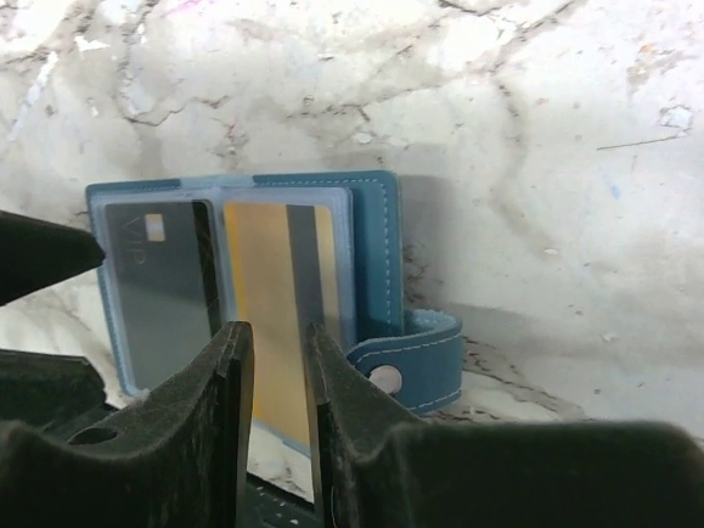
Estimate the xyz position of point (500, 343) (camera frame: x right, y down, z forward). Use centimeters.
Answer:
(4.5, 2.5, 16.9)

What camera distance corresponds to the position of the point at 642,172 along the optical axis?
0.467ft

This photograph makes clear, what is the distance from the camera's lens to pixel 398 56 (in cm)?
16.0

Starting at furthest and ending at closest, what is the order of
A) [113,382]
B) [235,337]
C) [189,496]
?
[113,382] > [235,337] > [189,496]

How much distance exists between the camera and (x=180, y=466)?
0.202 ft

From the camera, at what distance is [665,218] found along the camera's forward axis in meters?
0.143

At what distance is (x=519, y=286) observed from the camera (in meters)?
0.162

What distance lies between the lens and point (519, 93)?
149 mm

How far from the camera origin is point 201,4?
0.182 m

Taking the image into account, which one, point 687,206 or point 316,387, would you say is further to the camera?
point 687,206

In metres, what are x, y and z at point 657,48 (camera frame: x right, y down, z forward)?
(0.073, -0.052, 0.135)

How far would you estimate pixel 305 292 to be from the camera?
0.545 feet

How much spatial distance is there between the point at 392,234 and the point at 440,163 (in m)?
0.031

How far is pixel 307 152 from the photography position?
0.591 feet

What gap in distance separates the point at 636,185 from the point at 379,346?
0.078 m

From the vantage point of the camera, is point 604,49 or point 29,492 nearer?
point 29,492

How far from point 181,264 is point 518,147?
0.419 feet

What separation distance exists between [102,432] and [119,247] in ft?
0.526

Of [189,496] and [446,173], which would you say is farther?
[446,173]

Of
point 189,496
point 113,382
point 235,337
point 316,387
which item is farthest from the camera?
point 113,382

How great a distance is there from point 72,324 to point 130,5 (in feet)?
0.521

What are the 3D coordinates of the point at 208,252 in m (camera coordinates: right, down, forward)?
(-0.054, -0.004, 0.195)

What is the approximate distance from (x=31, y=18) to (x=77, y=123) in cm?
5.0
